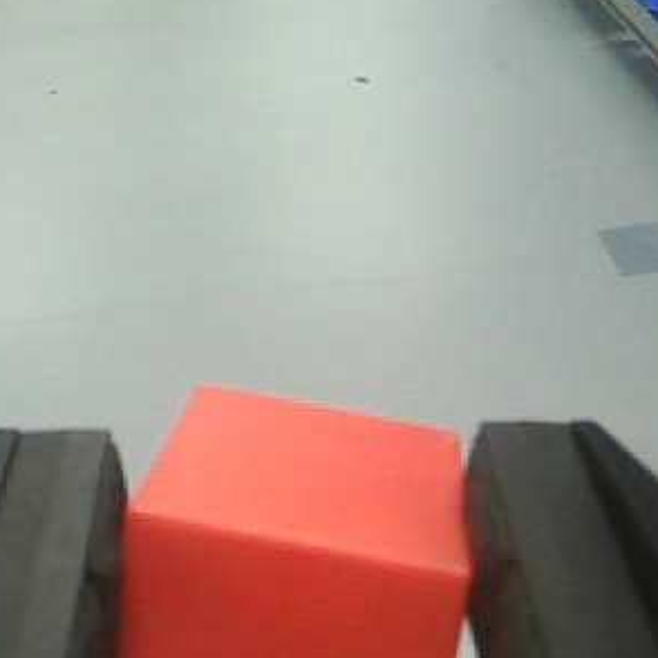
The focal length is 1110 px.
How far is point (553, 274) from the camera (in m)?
1.75
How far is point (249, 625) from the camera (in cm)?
10.8
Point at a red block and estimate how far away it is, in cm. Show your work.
Pixel: (287, 583)
Edges: (124, 577), (465, 602)
Span in the image = √((465 − 124)² + (602 − 577)²) = 342 px
Real span ≈ 3.3 cm
Distance from the camera = focal length × real span ÷ span in the image = 1110 × 3.3 ÷ 342 = 10.7 cm
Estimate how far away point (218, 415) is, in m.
0.13
